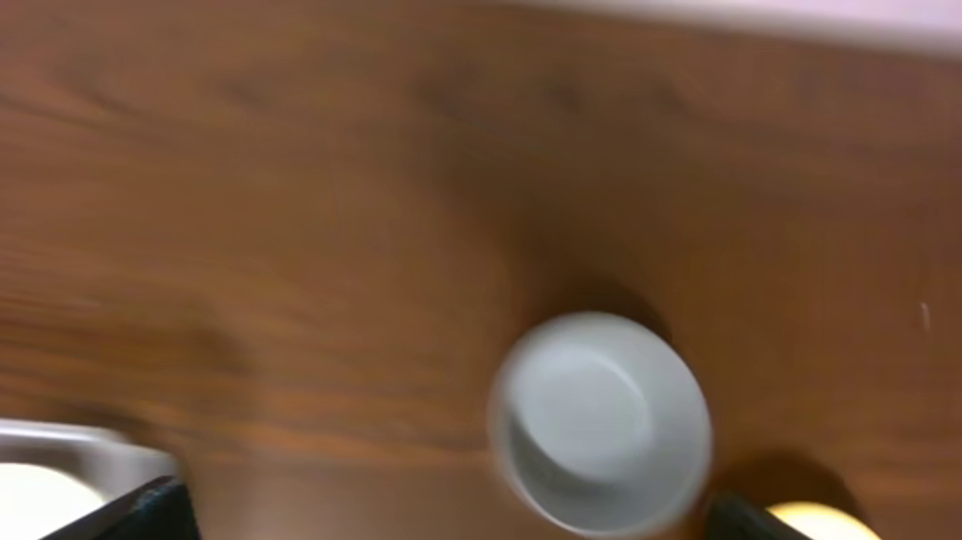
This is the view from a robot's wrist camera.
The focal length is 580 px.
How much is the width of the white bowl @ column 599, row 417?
It measures about 12.4 centimetres.
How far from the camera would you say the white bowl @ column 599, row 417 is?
I'd estimate 36.2 centimetres.
